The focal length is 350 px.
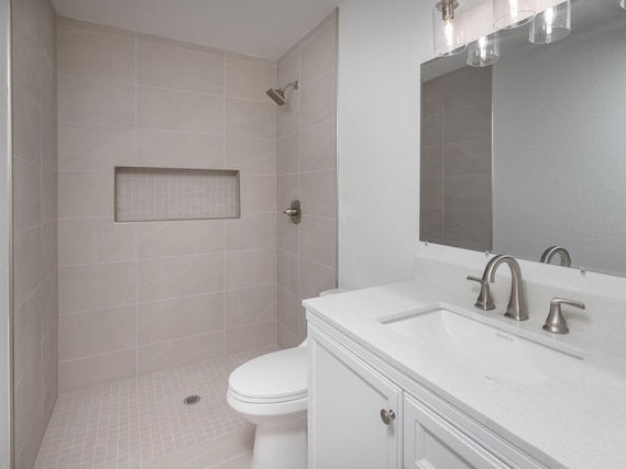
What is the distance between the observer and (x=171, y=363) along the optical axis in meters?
2.44

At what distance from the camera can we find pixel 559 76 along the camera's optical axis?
0.98 metres

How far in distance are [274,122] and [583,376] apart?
2435 mm

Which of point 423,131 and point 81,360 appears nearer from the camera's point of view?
point 423,131

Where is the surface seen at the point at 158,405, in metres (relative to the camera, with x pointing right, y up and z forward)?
(-0.89, -0.99, 2.02)

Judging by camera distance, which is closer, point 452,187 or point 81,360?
point 452,187

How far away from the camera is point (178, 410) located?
1.98 metres

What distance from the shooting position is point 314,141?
7.18 ft

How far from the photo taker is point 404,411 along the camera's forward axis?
0.78 metres

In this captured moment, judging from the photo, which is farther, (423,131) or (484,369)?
(423,131)

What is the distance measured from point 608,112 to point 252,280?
2270 mm

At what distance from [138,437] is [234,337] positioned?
971 millimetres

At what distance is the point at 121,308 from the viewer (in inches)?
89.6

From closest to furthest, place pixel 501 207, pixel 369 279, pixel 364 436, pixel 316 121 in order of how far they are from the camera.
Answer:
pixel 364 436, pixel 501 207, pixel 369 279, pixel 316 121

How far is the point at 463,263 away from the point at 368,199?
2.06 feet

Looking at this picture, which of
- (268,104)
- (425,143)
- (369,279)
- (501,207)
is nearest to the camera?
(501,207)

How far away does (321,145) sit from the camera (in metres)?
2.12

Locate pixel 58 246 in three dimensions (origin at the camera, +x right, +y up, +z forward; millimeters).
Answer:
(-1510, -71, 2076)

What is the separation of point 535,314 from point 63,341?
2.49 meters

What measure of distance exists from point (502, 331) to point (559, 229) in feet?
1.11

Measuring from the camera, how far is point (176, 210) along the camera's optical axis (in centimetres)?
244

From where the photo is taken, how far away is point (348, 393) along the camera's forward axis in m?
0.99

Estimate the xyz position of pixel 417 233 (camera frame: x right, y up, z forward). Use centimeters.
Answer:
(45, 1, 149)
